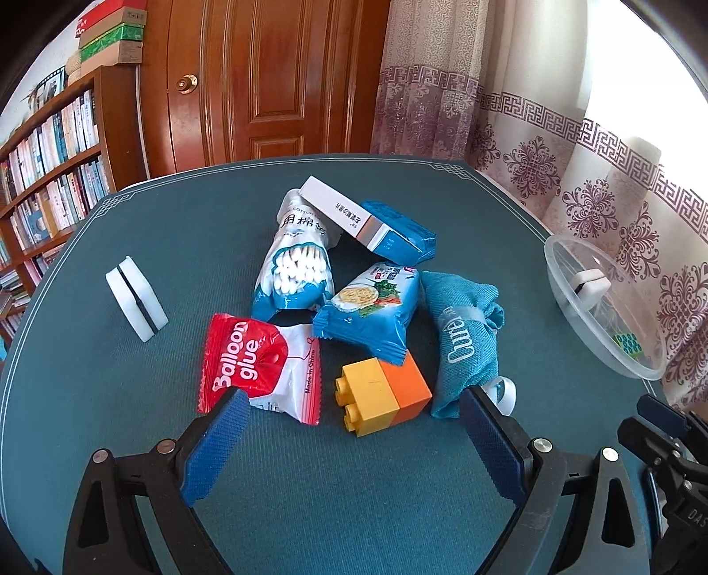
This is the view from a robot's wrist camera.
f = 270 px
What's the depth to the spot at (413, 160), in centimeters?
46.2
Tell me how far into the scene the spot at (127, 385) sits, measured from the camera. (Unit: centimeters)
13.8
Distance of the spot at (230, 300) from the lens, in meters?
0.198
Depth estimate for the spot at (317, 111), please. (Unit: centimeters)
74.1
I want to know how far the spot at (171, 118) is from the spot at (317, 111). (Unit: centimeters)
51.6
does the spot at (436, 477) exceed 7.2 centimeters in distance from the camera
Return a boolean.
True
